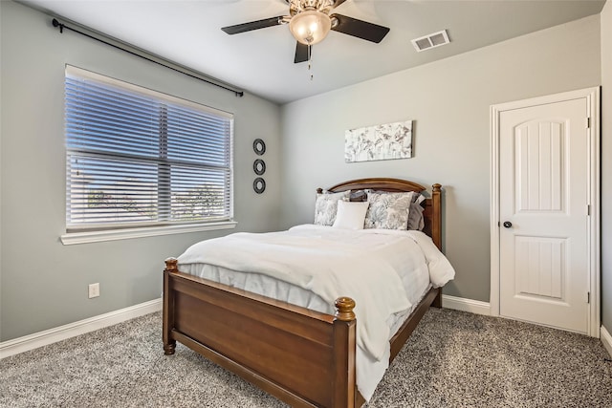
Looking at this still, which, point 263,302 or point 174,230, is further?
point 174,230

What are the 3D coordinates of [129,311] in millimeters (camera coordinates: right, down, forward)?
(-1723, 1055, 2742)

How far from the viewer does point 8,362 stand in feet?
6.56

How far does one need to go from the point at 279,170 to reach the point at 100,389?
133 inches

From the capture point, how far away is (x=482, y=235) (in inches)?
112

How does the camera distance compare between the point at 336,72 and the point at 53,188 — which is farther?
the point at 336,72

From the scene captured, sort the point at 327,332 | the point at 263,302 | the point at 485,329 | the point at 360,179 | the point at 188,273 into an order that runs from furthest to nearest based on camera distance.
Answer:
the point at 360,179
the point at 485,329
the point at 188,273
the point at 263,302
the point at 327,332

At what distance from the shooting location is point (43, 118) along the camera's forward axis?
2258 millimetres

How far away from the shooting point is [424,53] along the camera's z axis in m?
2.92

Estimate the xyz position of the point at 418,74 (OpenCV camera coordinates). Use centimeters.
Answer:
(128, -148, 320)

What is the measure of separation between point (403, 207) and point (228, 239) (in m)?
1.76

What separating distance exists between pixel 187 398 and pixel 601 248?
10.7ft

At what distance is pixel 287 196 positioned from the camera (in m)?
4.44

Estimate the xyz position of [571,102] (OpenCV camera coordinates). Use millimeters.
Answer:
(2296, -877, 2430)

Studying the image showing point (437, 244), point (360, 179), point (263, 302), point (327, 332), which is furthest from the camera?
point (360, 179)

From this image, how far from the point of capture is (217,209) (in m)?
3.67

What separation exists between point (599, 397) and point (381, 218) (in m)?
1.86

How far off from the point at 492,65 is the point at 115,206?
392 centimetres

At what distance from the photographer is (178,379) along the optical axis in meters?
1.78

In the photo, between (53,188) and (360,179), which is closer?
(53,188)

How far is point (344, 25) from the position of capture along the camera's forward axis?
1.97m

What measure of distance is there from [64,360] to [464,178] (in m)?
3.78

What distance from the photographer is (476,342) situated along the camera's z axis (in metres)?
2.25
